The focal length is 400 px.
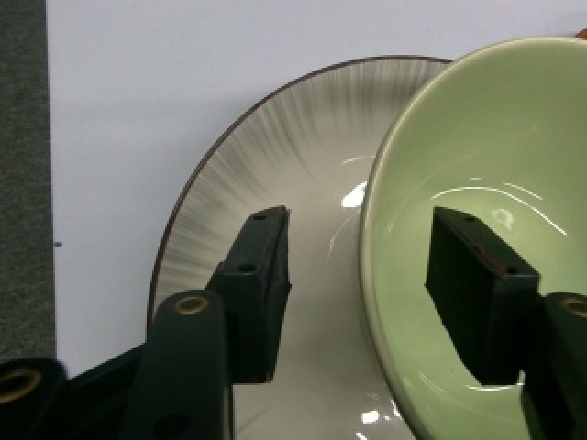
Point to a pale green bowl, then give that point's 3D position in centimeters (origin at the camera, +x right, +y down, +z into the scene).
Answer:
[556, 200], at (9.8, -0.7, 14.1)

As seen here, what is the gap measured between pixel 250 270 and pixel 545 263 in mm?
126

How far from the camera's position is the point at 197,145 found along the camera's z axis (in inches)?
6.50

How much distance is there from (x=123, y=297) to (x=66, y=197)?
0.05 meters

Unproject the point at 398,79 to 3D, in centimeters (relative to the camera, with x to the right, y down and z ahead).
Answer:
(4.0, -5.3, 14.9)

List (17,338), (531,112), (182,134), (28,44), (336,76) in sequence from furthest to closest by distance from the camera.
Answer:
(28,44) > (17,338) > (182,134) > (336,76) > (531,112)

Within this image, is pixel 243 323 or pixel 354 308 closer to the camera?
pixel 243 323

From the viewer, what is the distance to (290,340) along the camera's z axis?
0.15m

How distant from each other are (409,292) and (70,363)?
125mm

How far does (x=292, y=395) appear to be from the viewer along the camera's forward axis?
14.3 centimetres

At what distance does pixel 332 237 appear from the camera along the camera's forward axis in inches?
6.12

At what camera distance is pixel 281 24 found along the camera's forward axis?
7.05 inches

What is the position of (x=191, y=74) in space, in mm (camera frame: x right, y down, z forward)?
(-43, -62, 171)

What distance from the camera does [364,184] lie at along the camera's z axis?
0.526ft

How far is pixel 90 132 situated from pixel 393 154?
0.13 meters

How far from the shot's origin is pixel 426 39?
18.4 centimetres

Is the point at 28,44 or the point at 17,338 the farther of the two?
the point at 28,44

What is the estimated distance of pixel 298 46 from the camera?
177 millimetres
